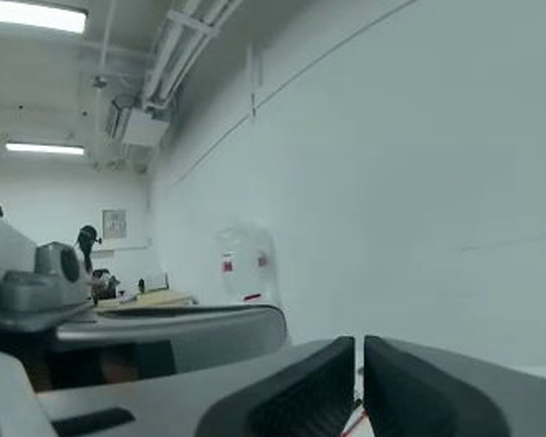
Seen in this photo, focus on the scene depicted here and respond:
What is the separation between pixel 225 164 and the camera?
214.6 centimetres

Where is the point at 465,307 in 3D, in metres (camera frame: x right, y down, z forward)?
(0.624, 0.314, 0.646)

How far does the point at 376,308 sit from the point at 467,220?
0.531 metres

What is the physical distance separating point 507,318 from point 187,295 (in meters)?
3.164

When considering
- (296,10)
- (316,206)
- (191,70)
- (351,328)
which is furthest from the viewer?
(191,70)

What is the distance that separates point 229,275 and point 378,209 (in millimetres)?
974

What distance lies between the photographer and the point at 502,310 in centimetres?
54.0

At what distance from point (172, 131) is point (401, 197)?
11.877 ft

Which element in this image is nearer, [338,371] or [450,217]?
[338,371]

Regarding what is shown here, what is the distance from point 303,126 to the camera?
1330mm

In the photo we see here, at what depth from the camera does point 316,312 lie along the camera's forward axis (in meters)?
1.273

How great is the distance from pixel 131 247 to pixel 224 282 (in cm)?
454.4

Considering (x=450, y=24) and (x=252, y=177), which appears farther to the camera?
(x=252, y=177)

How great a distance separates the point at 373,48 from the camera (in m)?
0.935

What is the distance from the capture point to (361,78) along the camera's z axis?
3.272 ft

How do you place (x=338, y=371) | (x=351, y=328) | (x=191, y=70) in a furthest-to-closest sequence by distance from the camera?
(x=191, y=70) > (x=351, y=328) > (x=338, y=371)

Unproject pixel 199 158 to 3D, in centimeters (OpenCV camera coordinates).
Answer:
(-78.2, -61.7, 267.8)

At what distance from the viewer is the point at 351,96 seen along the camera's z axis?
1048 mm

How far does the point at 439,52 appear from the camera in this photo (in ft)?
2.250

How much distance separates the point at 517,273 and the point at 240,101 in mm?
2067

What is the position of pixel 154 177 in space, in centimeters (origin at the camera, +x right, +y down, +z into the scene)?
(-220.1, -72.1, 470.5)

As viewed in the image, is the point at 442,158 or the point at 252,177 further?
the point at 252,177

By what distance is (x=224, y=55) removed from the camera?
91.30 inches
